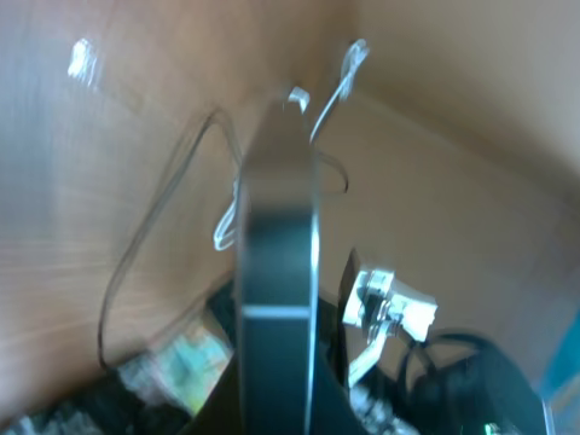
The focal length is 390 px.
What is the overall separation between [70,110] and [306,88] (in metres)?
0.54

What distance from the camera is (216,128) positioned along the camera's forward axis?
480 mm

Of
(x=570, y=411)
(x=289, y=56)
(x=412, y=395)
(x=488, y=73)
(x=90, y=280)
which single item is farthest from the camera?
(x=570, y=411)

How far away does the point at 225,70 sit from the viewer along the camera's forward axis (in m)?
0.42

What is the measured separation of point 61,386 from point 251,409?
52.0 centimetres

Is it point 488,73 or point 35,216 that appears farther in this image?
point 488,73

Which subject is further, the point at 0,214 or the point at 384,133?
the point at 384,133

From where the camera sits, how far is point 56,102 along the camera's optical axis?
24.5cm

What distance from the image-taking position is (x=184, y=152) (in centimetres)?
43.4

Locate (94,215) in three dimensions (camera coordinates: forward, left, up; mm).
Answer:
(347, 175, 2)

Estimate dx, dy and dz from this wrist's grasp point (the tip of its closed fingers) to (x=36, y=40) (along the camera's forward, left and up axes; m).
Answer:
(0.118, 0.138, 0.133)

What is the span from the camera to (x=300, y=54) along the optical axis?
0.60 metres

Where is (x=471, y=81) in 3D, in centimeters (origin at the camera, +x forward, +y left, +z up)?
(74.4, -34.3, 25.7)

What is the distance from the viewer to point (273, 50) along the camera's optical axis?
507 millimetres

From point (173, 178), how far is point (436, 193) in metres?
0.77

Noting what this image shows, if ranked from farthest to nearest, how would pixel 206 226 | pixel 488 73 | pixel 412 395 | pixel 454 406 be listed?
pixel 488 73 > pixel 206 226 > pixel 412 395 > pixel 454 406

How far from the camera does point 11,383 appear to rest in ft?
1.20

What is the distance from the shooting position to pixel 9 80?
0.21 meters

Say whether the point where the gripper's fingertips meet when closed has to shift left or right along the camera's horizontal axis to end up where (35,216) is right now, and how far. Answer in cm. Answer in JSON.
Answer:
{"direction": "left", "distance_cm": 18.4}

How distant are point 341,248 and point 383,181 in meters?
0.21

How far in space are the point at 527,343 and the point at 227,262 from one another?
762 mm

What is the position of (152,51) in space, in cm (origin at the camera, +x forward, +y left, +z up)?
(30.2, 10.7, 13.0)

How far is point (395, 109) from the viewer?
104.1 cm

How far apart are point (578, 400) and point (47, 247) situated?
295.5cm

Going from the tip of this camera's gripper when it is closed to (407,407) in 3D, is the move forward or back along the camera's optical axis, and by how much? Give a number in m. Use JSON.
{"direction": "forward", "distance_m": 0.181}

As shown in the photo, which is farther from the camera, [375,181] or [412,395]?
[375,181]

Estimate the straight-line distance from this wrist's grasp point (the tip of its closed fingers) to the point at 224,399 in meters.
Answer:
0.03
